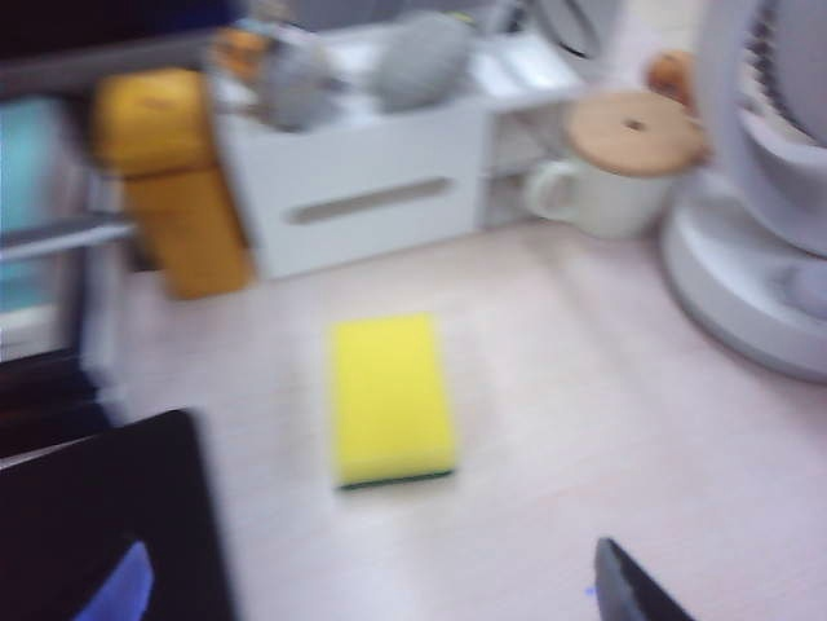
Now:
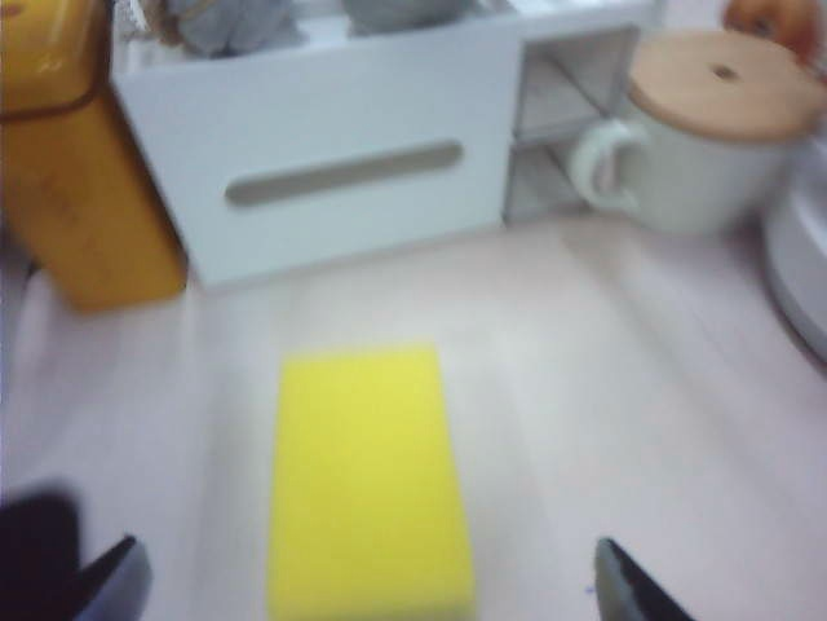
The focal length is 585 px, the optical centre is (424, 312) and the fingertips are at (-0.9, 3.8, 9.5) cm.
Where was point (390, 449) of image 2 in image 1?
[403, 377]
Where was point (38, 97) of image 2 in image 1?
[174, 162]
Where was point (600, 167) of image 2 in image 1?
[546, 192]
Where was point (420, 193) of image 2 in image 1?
[420, 212]
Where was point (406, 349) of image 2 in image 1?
[413, 316]
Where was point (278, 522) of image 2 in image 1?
[335, 420]
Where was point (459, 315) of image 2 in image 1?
[449, 294]
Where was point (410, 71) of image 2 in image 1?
[416, 134]
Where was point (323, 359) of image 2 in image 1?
[359, 323]
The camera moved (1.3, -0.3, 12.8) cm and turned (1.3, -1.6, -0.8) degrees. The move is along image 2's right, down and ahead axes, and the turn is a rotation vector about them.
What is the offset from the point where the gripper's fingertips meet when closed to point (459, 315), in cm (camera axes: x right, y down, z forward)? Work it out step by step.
In image 1: (449, 294)
Lens distortion: small
Without the rotation = (449, 294) rotated by (-1.3, 1.6, 0.8) degrees = (466, 308)
Disparity in x = 466 − 459 = 7 px, too small to triangulate
Depth by eye ≈ 30.3 cm
Right of the camera = (x − centre x) × depth / focal length = (459 − 424) × 30.3 / 585 = 1.8 cm
Down from the camera = (y − centre y) × depth / focal length = (315 − 312) × 30.3 / 585 = 0.2 cm
From the fingertips = (right, down, depth) − fingertips = (1.8, 0.2, 30.3) − (-0.9, 3.8, 9.5) = (2.7, -3.6, 20.8) cm
If I closed now, would that point be between the fingertips? no
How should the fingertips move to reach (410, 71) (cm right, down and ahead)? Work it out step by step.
In image 1: (416, 134)
Lens distortion: small
Without the rotation = (416, 134) rotated by (-1.3, 1.6, 0.8) degrees = (435, 148)
Disparity in y = 148 − 71 = 77 px
Pixels from centre = 148 − 312 = -164 px
Depth = (focal length × move down − pixels from centre × move ahead) / disparity = (585 × (-0.3) − (-164) × 12.8) / 77 = (-175.5 − (-2099.2)) / 77 = 1923.7 / 77 = 25.0 cm
Right of the camera = (x − centre x) × depth / focal length = (410 − 424) × 25.0 / 585 = -0.6 cm
Down from the camera = (y − centre y) × depth / focal length = (71 − 312) × 25.0 / 585 = -10.3 cm
From the fingertips = (right, down, depth) − fingertips = (-0.6, -10.3, 25.0) − (-0.9, 3.8, 9.5) = (0.3, -14.1, 15.5) cm
If I closed now, would that point be between the fingertips? no
